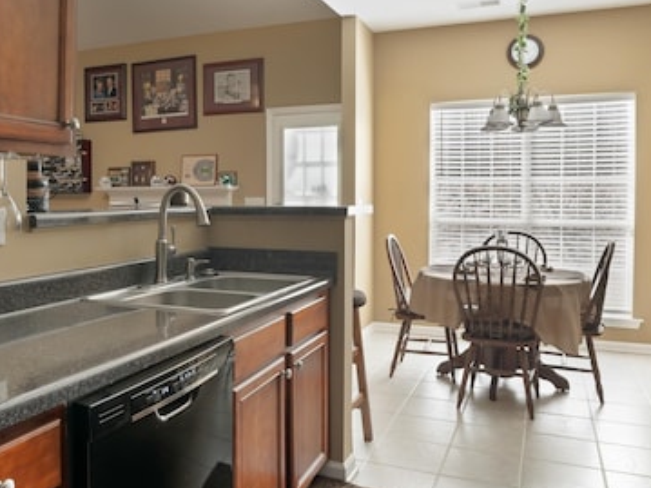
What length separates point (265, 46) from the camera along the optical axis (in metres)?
5.17

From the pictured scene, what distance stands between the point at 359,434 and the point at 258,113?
3.05m

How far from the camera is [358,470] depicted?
2.92 m

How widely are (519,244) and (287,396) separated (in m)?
3.56

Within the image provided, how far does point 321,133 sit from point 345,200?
66cm

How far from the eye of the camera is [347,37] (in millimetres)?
4935

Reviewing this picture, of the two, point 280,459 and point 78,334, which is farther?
point 280,459

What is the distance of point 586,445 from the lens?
3316 millimetres

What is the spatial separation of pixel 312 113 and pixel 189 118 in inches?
49.0

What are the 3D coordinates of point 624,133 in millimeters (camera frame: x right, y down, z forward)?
(2421, -918, 5021)

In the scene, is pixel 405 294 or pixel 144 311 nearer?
pixel 144 311

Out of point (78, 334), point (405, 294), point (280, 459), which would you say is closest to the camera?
point (78, 334)

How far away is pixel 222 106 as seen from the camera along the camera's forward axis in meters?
5.38

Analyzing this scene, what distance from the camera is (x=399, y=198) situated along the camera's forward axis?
5.57 metres

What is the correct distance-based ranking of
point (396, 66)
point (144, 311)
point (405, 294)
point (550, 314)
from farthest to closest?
point (396, 66) → point (405, 294) → point (550, 314) → point (144, 311)

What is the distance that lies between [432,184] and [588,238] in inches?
53.1

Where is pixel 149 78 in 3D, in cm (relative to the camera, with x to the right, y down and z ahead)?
(-174, -163, 562)

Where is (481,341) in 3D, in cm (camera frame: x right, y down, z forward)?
(92, 57, 371)

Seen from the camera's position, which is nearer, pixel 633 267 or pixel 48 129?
pixel 48 129

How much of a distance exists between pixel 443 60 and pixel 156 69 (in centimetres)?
272

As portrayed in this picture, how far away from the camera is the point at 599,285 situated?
403 centimetres

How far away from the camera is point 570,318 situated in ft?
12.0

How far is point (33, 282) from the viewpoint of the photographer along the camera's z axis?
5.99 feet
